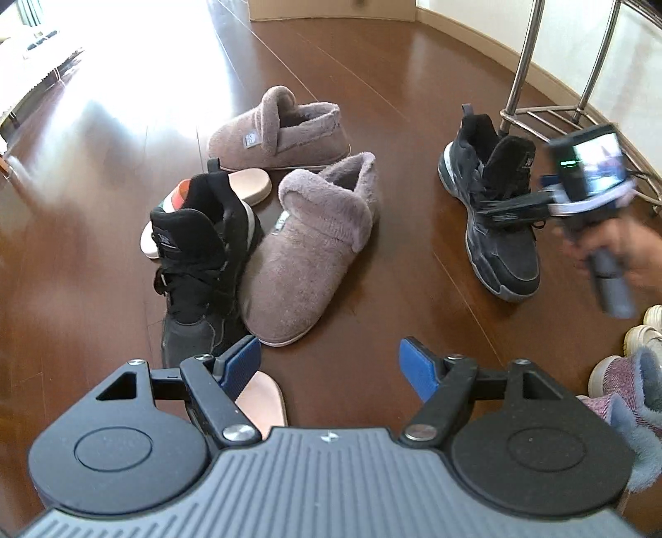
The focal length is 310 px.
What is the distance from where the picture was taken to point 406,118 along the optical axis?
58.5 cm

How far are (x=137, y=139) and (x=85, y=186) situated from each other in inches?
7.16

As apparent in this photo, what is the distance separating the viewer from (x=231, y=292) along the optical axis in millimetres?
324

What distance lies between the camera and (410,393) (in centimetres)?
33.4

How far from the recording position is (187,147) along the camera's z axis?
0.571 metres

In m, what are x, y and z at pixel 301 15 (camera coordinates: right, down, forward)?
(-0.166, -1.174, 1.037)

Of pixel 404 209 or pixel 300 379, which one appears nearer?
pixel 300 379

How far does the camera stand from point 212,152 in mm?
502

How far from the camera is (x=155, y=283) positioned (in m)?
0.317

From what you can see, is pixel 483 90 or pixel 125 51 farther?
pixel 125 51

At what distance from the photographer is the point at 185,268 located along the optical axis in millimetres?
291

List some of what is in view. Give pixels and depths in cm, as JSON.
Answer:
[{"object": "black sneaker", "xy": [509, 252], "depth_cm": 32.3}, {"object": "cardboard box", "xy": [331, 10], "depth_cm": 99.7}]

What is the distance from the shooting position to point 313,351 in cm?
36.3

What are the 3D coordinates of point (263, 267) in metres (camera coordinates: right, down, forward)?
(-0.084, -0.004, 0.344)

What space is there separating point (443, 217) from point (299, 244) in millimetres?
245

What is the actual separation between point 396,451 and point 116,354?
0.467 meters

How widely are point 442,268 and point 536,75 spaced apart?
0.840 meters

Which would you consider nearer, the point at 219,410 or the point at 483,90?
the point at 219,410
